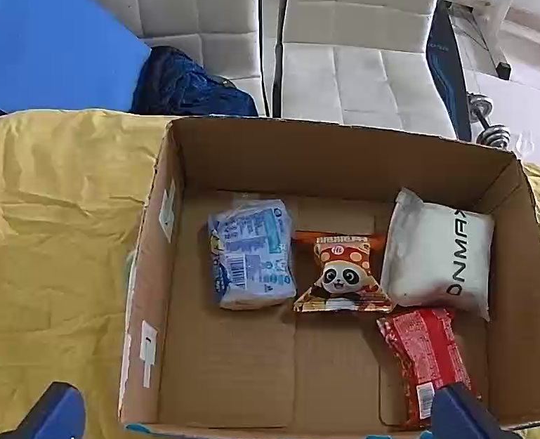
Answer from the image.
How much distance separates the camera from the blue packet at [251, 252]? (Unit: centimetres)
37.7
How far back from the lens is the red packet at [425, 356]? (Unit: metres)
0.350
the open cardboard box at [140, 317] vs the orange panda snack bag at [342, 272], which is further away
orange panda snack bag
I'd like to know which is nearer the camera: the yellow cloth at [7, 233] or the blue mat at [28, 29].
yellow cloth
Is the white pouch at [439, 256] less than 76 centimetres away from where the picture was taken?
yes
